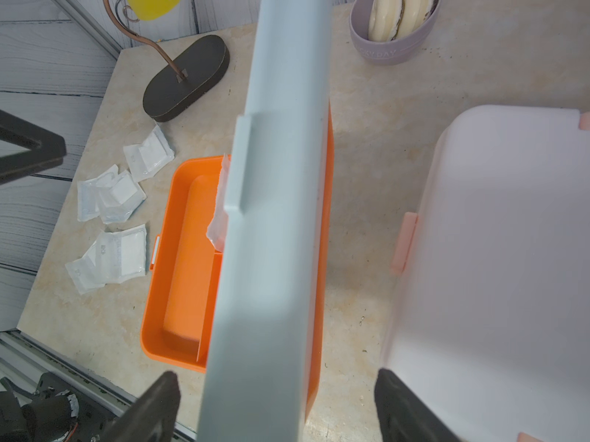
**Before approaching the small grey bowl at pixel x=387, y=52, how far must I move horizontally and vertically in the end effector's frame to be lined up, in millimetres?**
146 millimeters right, then 142 millimeters up.

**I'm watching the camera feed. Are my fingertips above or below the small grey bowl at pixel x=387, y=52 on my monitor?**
Below.

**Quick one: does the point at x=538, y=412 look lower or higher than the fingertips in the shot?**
Lower.

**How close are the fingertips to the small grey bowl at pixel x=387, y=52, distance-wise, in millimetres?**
402 millimeters.

